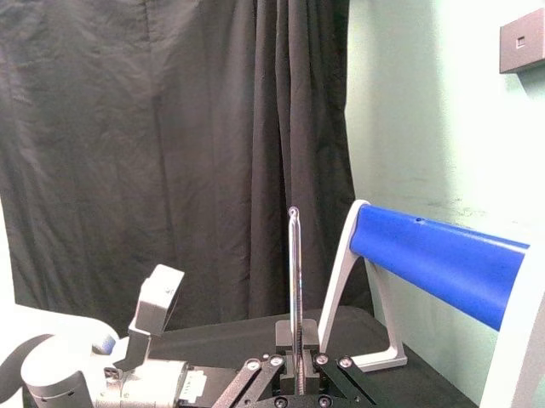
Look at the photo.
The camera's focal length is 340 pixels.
Operator: Check whether the distance from the camera to the point at (189, 308) exceeds 56 centimetres. Answer yes or no.
Robot: Yes
Operator: Check whether the distance from the camera to the point at (48, 73) exceeds 300 centimetres. Answer yes or no.
Robot: No
Operator: Check whether the distance from the camera to the point at (268, 271) exceeds 300 centimetres. Answer yes or no.
Robot: No
Operator: Check whether the distance from the camera to the point at (83, 315) exceeds 100 centimetres. Answer yes or no.
Robot: Yes
